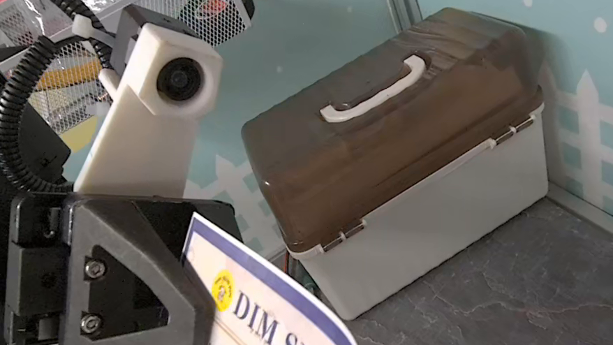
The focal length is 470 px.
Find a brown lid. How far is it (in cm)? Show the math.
Pixel: (331, 165)
Edge pixels: (264, 196), (527, 43)
Size in the image = √((527 − 264)² + (196 − 43)²) = 304 px
Real size ≈ 31.3 cm
Depth = focal length × real size / size in the image = 470 × 31.3 / 304 = 48.4 cm
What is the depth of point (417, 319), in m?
0.550
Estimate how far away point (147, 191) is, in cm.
21.6
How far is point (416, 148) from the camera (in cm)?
50.2
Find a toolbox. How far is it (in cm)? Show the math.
Pixel: (396, 160)
Edge pixels: (281, 231), (537, 82)
Size in the image = √((537 − 281)² + (231 − 82)²) = 296 px
Real size ≈ 31.8 cm
Depth = focal length × real size / size in the image = 470 × 31.8 / 296 = 50.5 cm
